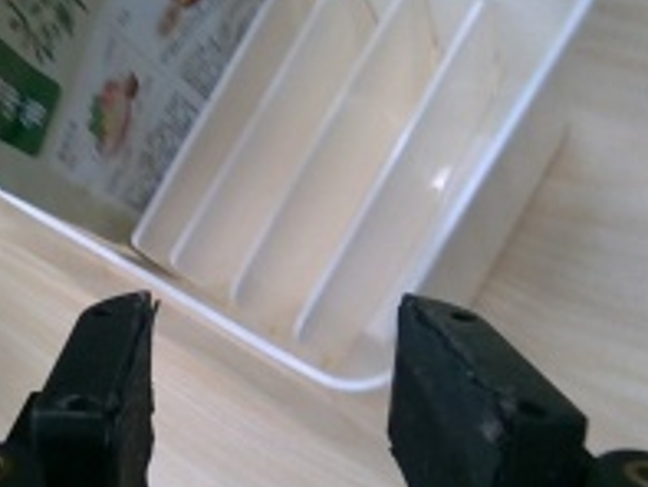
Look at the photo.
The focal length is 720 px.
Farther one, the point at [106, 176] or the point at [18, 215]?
point at [18, 215]

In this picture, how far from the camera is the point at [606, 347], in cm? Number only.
25.8

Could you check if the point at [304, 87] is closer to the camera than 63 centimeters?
Yes

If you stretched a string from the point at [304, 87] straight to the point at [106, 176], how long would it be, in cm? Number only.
8.4

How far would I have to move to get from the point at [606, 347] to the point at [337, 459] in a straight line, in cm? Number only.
10.2

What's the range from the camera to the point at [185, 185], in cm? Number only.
26.6

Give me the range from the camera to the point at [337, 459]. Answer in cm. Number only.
27.3

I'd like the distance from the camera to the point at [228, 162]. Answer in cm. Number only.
25.3

